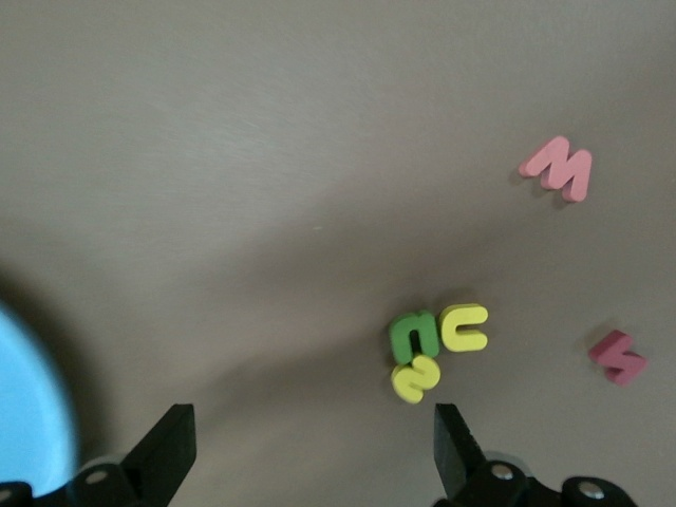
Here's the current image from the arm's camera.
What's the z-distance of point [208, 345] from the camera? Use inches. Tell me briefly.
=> Looking through the camera, point [208, 345] is about 8.0 inches away.
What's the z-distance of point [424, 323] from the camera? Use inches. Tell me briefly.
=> Looking through the camera, point [424, 323] is about 8.1 inches away.
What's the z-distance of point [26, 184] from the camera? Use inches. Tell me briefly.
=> Looking through the camera, point [26, 184] is about 7.4 inches away.
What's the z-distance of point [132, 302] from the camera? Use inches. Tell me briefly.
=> Looking through the camera, point [132, 302] is about 7.8 inches away.
